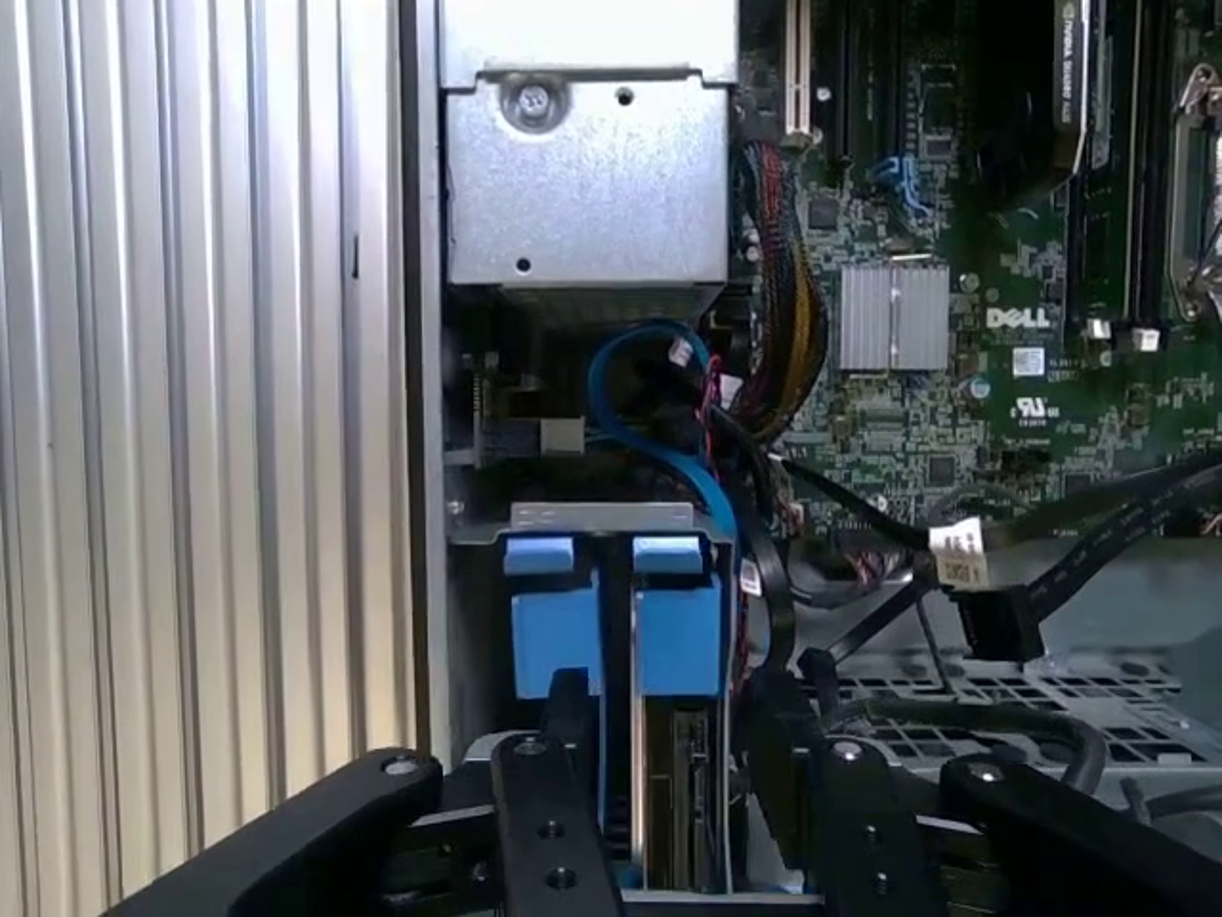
the connector seen at (x=999, y=619) width (cm): 1.3
